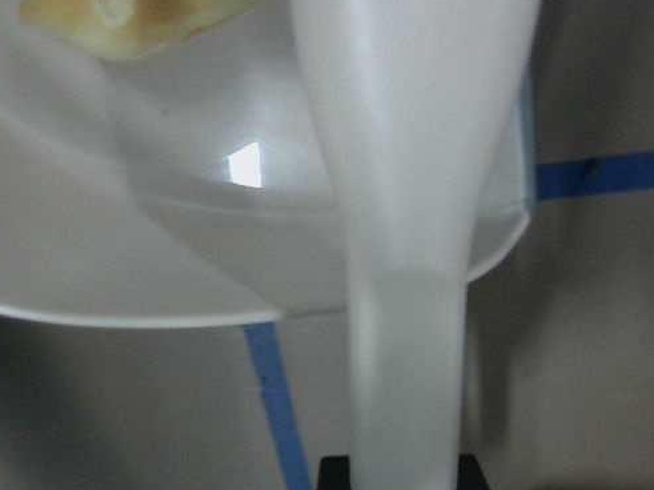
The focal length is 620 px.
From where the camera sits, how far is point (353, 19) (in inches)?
4.07

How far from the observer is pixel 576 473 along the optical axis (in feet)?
0.642

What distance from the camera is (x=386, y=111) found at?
4.21 inches

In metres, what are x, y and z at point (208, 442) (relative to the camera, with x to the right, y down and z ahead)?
(-0.041, 0.069, 0.213)

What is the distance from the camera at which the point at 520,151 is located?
156 millimetres

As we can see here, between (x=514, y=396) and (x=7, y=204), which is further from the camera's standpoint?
(x=514, y=396)

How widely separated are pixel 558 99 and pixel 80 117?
0.412 feet

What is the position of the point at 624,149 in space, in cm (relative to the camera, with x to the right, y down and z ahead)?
(7.5, -2.4, 15.3)

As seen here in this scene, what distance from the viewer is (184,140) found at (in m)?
0.170

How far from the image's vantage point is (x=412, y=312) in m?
0.117

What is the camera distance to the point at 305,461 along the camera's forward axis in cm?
21.1

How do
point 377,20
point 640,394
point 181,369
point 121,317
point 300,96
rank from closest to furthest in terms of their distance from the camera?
1. point 377,20
2. point 121,317
3. point 300,96
4. point 640,394
5. point 181,369

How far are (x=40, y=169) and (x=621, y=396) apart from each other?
0.181 m

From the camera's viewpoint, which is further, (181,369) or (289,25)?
(181,369)

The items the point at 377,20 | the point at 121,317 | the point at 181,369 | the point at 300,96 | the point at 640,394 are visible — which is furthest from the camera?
the point at 181,369

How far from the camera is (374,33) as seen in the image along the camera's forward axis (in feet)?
0.338

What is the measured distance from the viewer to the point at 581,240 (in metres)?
0.164

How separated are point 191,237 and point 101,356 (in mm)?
65

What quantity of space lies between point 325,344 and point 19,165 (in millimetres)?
100

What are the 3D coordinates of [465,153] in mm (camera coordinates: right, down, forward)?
(25, -16, 111)

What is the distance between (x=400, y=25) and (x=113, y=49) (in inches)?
2.76

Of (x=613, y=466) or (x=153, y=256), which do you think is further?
(x=613, y=466)

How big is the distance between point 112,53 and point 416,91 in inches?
2.91
